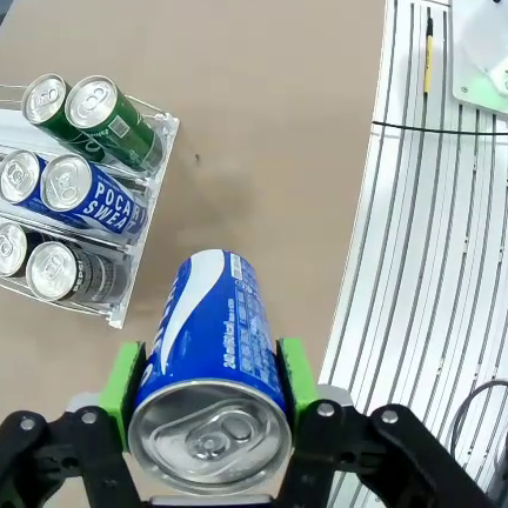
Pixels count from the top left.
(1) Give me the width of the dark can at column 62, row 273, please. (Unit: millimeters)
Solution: Around 50 millimeters across.
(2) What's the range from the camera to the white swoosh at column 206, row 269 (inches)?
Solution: That's 7.2 inches.
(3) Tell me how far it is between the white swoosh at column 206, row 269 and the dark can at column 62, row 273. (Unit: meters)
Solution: They're about 0.209 meters apart.
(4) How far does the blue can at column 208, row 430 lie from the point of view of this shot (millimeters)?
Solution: Approximately 113 millimeters.
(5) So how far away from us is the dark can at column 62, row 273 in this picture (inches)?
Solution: 13.7 inches.
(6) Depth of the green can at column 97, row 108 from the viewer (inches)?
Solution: 13.8 inches or so.
